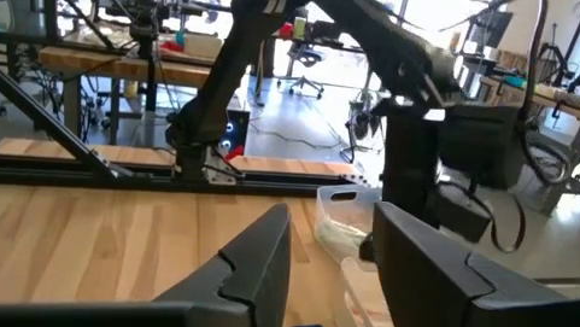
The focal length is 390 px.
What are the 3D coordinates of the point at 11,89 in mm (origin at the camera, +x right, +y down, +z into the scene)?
(-415, -110, 593)

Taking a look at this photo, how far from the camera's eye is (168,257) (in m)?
0.554

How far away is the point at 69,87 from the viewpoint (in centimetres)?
156.4

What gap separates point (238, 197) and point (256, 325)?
690 mm

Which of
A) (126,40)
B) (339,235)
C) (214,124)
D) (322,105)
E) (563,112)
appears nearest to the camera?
(339,235)

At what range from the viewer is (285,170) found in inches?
33.56

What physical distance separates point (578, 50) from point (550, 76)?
0.403 metres

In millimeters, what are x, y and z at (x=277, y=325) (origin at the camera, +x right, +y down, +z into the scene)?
(-3, 36, 87)

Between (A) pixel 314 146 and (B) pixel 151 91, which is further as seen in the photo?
(A) pixel 314 146

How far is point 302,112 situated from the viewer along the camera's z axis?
13.962 ft

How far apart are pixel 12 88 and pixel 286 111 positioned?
12.033 ft

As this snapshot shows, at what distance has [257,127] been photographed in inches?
142.83

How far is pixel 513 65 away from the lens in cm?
376.6

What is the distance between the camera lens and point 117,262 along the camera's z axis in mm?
529

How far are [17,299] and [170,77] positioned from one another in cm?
123.1

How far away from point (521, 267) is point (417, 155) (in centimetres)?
231.0

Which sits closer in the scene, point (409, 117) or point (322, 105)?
point (409, 117)

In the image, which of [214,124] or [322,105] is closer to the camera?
[214,124]

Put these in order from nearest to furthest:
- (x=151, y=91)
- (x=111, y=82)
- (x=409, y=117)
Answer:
1. (x=409, y=117)
2. (x=151, y=91)
3. (x=111, y=82)

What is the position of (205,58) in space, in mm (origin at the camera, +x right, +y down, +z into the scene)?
(-392, -490, 1837)

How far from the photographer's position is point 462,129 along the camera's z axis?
1.172 feet

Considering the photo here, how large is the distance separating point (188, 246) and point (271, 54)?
4359 mm

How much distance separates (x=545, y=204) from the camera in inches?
118.56
